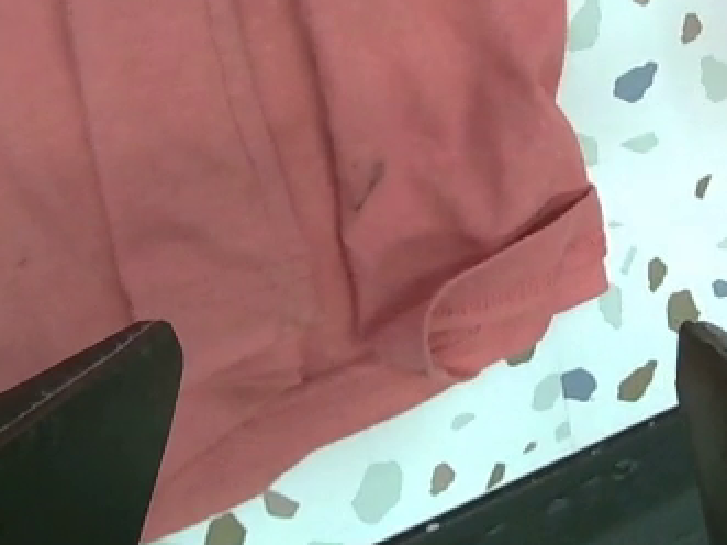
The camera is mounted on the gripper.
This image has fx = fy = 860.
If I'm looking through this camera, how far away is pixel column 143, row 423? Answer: about 0.139 m
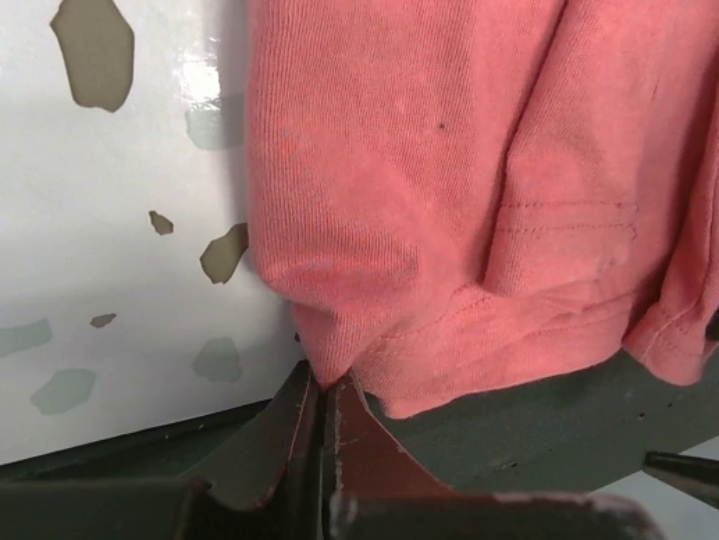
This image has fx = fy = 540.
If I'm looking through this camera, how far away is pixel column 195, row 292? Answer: about 0.122 m
